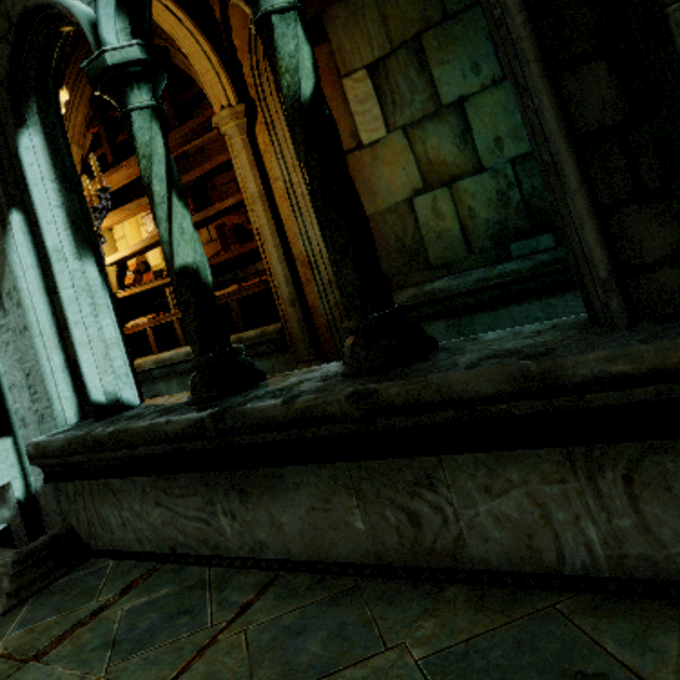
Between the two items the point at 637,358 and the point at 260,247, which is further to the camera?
the point at 260,247

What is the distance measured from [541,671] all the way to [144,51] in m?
2.93

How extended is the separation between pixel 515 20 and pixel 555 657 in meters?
1.86

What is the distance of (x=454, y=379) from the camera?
1.93 metres

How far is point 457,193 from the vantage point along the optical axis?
5.80 meters

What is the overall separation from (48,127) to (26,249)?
2.62ft

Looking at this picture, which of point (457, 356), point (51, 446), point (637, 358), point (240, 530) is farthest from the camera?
point (51, 446)

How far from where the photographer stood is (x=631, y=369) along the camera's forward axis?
1.64 metres

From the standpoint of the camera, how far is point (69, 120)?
7.82 metres

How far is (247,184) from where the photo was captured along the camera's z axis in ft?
20.0

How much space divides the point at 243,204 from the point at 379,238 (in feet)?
6.08

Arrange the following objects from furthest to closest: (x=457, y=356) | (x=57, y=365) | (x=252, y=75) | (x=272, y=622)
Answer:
(x=252, y=75) → (x=57, y=365) → (x=272, y=622) → (x=457, y=356)

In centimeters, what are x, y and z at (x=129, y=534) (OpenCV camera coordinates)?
(-118, 104, 332)

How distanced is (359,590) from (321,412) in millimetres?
756

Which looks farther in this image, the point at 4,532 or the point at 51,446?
the point at 4,532

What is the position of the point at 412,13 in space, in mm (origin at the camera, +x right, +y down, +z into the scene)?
(725, -3308, 5502)

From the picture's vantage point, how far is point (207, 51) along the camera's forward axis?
5.68 m

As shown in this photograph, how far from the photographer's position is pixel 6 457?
3.92 meters

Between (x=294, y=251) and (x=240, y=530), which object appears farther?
(x=294, y=251)

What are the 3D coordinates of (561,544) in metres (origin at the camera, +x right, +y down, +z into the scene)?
(0.69, 0.63, 2.04)

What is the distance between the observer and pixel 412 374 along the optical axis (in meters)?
2.13

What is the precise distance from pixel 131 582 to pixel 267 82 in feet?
16.3

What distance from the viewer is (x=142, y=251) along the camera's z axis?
26.7 feet
